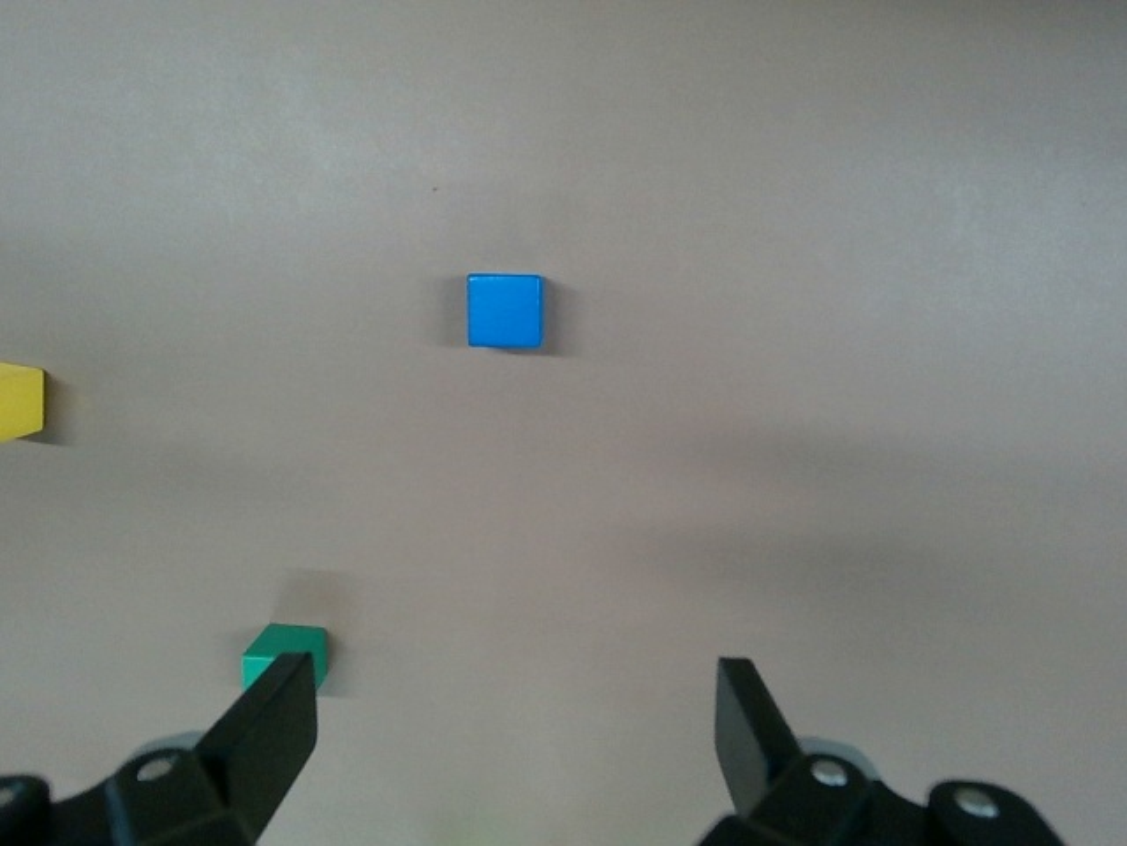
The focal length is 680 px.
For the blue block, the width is five centimetres.
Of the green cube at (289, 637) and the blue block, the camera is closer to the blue block.
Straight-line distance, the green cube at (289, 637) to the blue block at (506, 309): thirty-three centimetres.
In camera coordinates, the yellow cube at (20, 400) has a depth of fifty-one centimetres.
